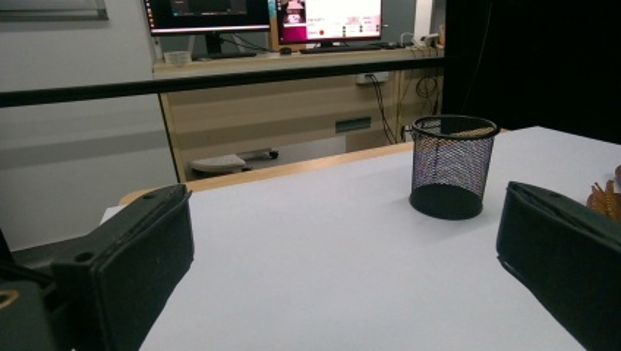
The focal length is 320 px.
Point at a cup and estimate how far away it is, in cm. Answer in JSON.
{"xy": [451, 167], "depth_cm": 33.0}
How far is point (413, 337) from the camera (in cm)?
21.6
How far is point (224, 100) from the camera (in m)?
1.412
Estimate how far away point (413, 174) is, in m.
0.371
